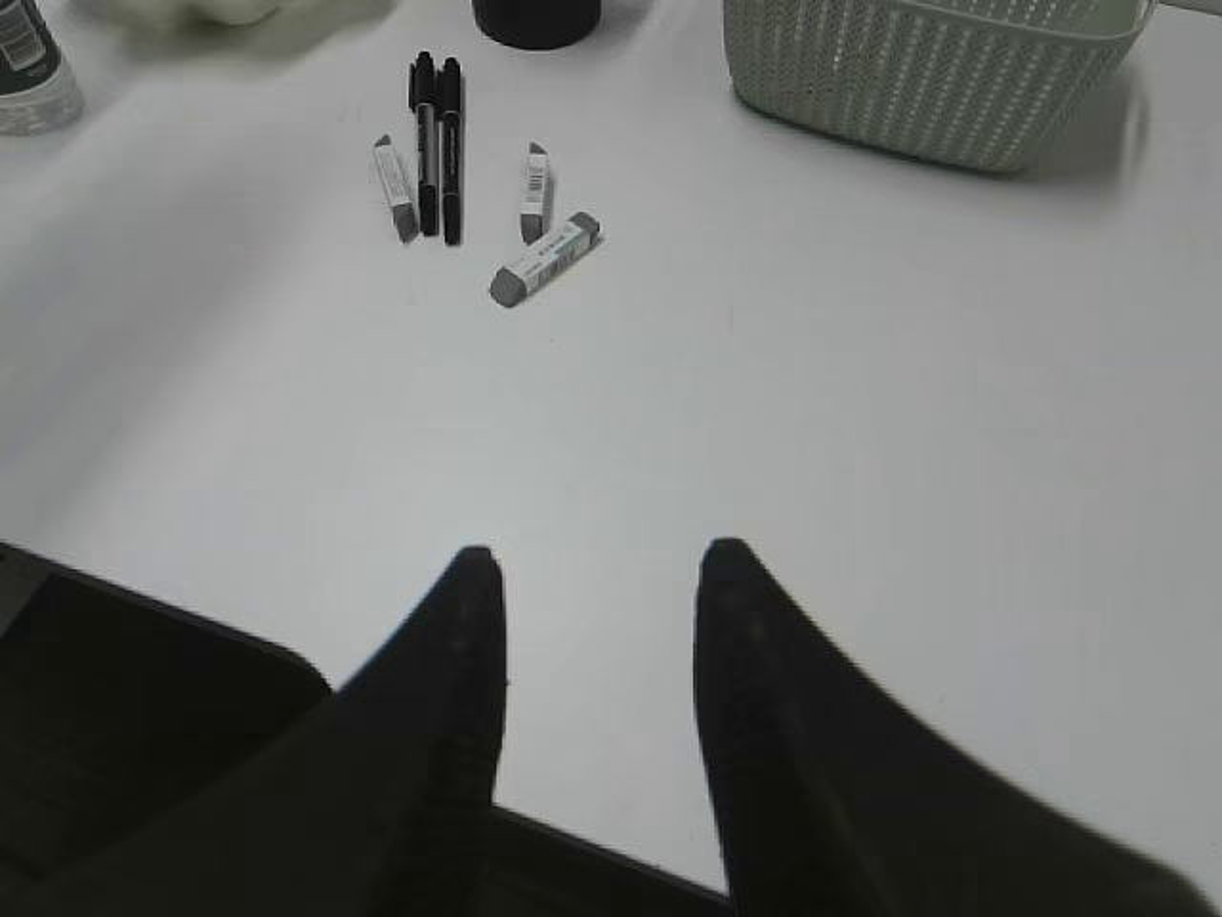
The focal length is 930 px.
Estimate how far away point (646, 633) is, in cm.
34.3
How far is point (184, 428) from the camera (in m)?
0.391
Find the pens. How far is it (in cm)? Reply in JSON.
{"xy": [451, 148], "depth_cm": 48.1}
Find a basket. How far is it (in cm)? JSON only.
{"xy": [917, 77], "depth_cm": 44.7}
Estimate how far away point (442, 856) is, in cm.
7.8
